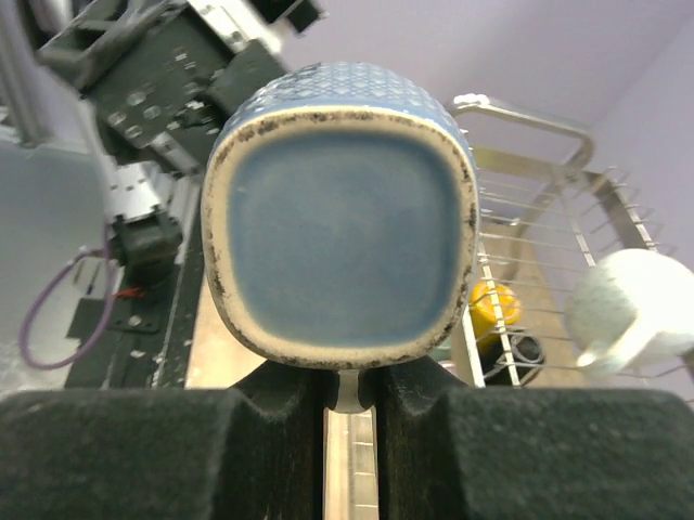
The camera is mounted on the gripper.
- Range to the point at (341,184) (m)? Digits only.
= 0.074
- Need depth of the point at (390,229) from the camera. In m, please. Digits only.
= 0.077
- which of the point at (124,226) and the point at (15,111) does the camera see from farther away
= point at (15,111)
